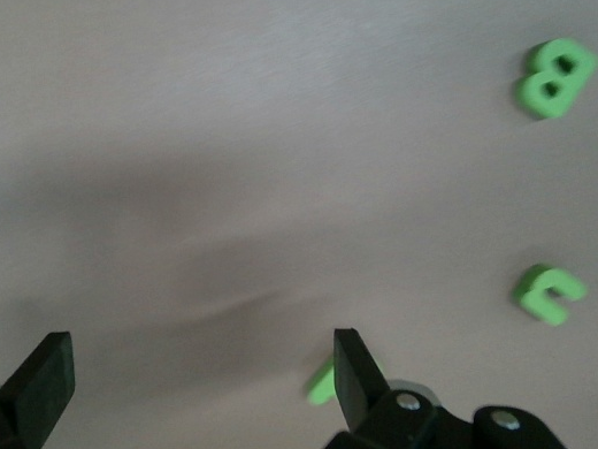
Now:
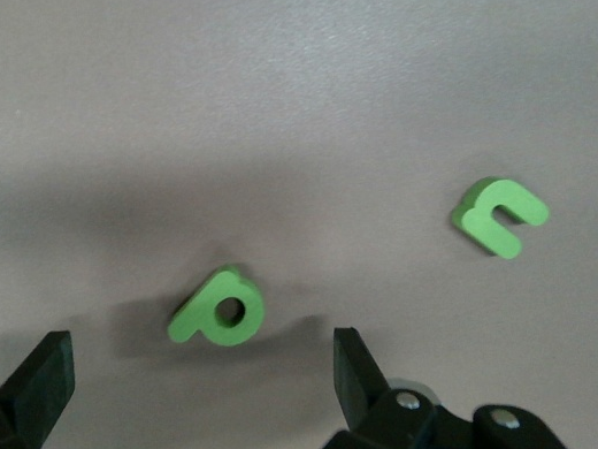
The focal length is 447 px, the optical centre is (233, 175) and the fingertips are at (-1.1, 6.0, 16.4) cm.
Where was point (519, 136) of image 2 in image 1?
[561, 234]
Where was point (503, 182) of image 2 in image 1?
[553, 271]
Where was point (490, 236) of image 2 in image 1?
[544, 310]
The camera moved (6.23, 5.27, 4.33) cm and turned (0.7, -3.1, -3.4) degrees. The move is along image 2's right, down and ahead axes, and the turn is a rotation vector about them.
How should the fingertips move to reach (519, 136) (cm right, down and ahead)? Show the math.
Match in image 1: (561, 234)
Lens distortion: small
Without the rotation = (561, 234) rotated by (-0.7, 3.1, 3.4) degrees = (596, 263)
Parallax in y = 263 − 136 = 127 px
Pixels from centre = 263 − 175 = 88 px
Depth = (focal length × move down − pixels from centre × move ahead) / parallax = (447 × 5.27 − 88 × 4.33) / 127 = (2355.69 − 381.04) / 127 = 1974.65 / 127 = 15.5 cm
Right of the camera = (x − centre x) × depth / focal length = (519 − 233) × 15.5 / 447 = 9.9 cm
Down from the camera = (y − centre y) × depth / focal length = (136 − 175) × 15.5 / 447 = -1.4 cm
From the fingertips = (right, down, depth) − fingertips = (9.9, -1.4, 15.5) − (-1.1, 6.0, 16.4) = (11.0, -7.4, -0.9) cm
Between the fingers? no
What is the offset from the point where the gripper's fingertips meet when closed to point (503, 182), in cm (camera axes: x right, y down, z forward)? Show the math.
Match in image 1: (553, 271)
Lens distortion: small
Without the rotation = (553, 271) rotated by (-0.7, 3.1, 3.4) degrees = (585, 301)
Parallax in y = 301 − 182 = 119 px
Pixels from centre = 301 − 175 = 126 px
Depth = (focal length × move down − pixels from centre × move ahead) / parallax = (447 × 5.27 − 126 × 4.33) / 119 = (2355.69 − 545.58) / 119 = 1810.11 / 119 = 15.2 cm
Right of the camera = (x − centre x) × depth / focal length = (503 − 233) × 15.2 / 447 = 9.2 cm
Down from the camera = (y − centre y) × depth / focal length = (182 − 175) × 15.2 / 447 = 0.2 cm
From the fingertips = (right, down, depth) − fingertips = (9.2, 0.2, 15.2) − (-1.1, 6.0, 16.4) = (10.3, -5.8, -1.2) cm
Between the fingers? no
